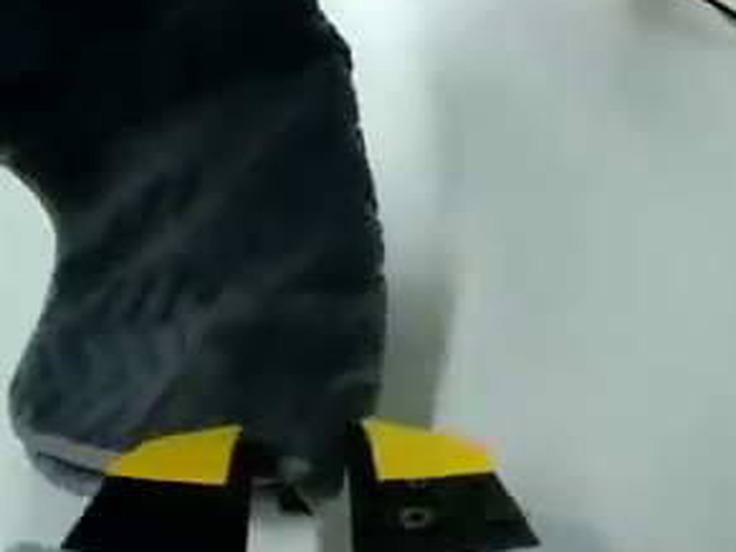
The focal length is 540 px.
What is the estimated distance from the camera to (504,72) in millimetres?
273

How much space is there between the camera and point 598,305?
164mm

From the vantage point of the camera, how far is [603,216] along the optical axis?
7.31 inches

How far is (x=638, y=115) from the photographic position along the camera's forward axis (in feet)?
0.702

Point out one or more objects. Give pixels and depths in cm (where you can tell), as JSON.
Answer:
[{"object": "white bench", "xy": [663, 244], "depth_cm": 16.8}, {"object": "table", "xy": [663, 294], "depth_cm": 15.6}, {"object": "grey towel", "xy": [107, 92]}]

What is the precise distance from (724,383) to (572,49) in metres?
0.209

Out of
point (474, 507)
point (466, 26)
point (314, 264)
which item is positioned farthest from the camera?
point (466, 26)

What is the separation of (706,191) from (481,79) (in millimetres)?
145

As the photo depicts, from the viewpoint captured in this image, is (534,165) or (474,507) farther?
(534,165)

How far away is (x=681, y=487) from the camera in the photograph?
11.7 cm

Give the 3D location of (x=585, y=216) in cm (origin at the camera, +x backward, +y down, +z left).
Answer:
(-19.0, -2.0, -8.3)

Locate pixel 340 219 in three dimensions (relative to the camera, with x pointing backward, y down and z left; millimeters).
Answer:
(-167, -18, 9)

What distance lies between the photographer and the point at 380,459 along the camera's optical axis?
100 millimetres

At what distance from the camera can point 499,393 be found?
6.20 inches

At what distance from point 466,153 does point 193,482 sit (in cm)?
19.1

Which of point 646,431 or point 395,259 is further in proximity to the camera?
point 395,259

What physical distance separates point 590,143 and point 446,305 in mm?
100

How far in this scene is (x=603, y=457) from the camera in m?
0.132
